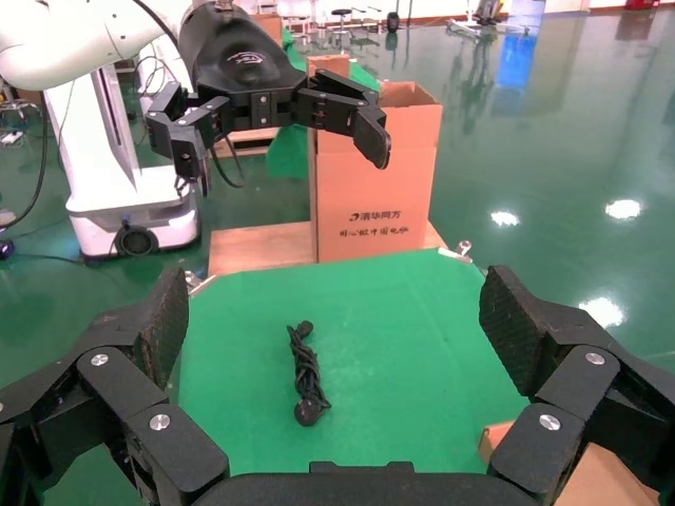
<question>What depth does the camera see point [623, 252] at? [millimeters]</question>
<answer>1015 mm</answer>
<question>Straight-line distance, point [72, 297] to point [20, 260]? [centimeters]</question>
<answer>23 cm</answer>
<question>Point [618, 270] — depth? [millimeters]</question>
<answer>961 mm</answer>
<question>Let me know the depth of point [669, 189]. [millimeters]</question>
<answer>1266 mm</answer>
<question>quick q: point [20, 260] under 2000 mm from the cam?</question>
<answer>Yep</answer>
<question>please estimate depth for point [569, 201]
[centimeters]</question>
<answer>121 cm</answer>
